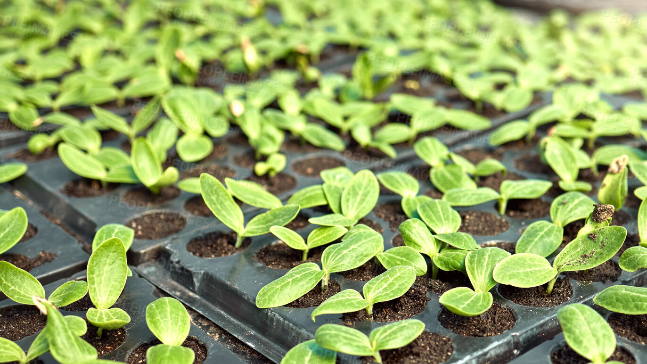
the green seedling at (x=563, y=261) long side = 3in
